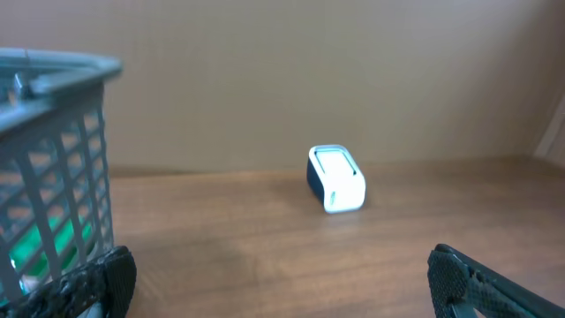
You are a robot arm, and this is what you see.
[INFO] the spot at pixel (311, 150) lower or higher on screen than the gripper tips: higher
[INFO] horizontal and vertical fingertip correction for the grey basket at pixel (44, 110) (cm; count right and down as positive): [-14.1, -2.4]
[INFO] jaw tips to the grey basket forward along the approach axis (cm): 9.3
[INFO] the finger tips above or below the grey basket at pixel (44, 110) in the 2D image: below
